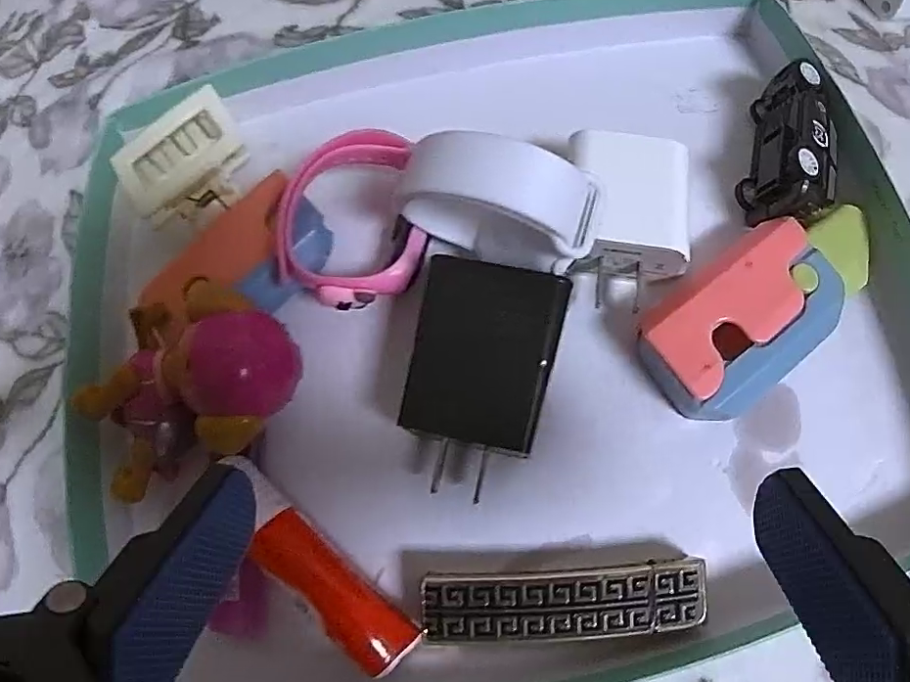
<question>the red cylinder or the pink wristband nearer to camera</question>
<answer>The red cylinder.</answer>
<question>Which is nearer to the camera, would you say: the dog toy or the black toy car?</question>
<answer>The dog toy.</answer>
<question>Depth of the white charger from the viewer?</question>
<answer>Roughly 179 millimetres.</answer>
<question>Of the patterned metal clip and the whole tray, which sits deeper in the scene?</question>
<answer>The whole tray.</answer>
<question>Is the black adapter more than 90 millimetres wide, edge to edge?</question>
<answer>No.</answer>
<question>From the camera, how far is the pink-and-blue block?</question>
<answer>Roughly 170 millimetres.</answer>
